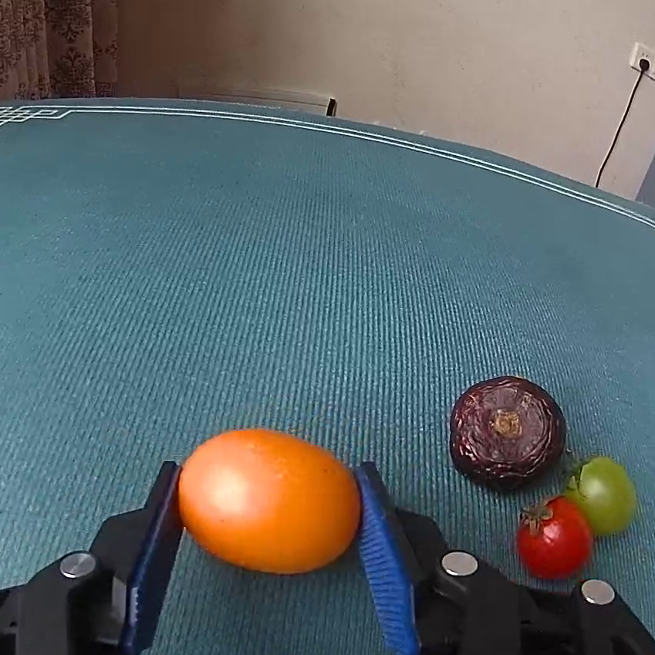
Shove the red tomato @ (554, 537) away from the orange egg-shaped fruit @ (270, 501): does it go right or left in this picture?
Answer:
right
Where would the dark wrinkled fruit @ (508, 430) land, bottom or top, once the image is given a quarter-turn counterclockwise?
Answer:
top
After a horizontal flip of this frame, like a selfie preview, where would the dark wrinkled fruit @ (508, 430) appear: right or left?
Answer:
left
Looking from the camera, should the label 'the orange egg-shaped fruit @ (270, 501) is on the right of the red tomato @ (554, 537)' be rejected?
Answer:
yes
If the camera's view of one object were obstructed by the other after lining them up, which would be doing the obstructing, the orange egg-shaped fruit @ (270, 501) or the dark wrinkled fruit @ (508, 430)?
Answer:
the orange egg-shaped fruit
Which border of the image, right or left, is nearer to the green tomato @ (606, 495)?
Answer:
right
